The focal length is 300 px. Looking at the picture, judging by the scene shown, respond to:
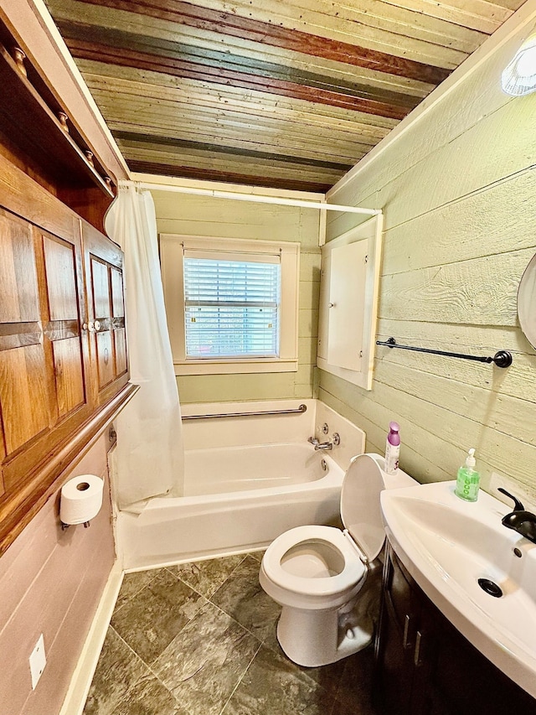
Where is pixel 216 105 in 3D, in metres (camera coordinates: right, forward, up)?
(-0.25, 1.47, 1.23)

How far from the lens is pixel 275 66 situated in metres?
1.24

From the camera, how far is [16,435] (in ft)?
1.84

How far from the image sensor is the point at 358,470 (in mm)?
1538

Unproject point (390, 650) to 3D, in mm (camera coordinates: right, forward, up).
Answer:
(411, 1014, -983)

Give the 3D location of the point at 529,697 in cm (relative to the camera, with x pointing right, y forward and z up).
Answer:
(50, 58, -65)

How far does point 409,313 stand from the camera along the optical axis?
4.95 feet

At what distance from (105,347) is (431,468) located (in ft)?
4.80

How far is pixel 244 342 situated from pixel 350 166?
1475 millimetres

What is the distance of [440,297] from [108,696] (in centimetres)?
212

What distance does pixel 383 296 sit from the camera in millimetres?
1710

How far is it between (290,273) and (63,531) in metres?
2.15

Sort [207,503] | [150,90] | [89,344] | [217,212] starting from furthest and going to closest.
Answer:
[217,212]
[207,503]
[150,90]
[89,344]

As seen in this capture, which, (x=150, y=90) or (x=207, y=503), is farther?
(x=207, y=503)

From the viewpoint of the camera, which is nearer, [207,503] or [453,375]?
[453,375]

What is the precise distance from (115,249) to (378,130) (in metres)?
1.50

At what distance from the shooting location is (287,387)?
8.73ft

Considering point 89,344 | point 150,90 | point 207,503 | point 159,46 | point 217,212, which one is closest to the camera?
point 89,344

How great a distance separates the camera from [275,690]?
123 centimetres

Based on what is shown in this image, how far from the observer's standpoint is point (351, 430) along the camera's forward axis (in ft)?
6.70

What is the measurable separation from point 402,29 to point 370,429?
5.86 ft

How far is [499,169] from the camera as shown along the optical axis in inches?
41.1

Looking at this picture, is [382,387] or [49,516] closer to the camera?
[49,516]
